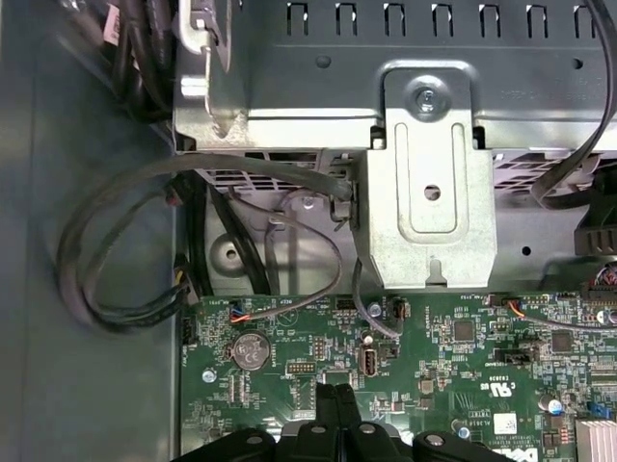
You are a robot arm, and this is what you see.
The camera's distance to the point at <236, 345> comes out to 211mm.
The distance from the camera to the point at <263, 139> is 145mm.
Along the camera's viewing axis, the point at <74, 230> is 107mm out.
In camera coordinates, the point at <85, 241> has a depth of 116mm.
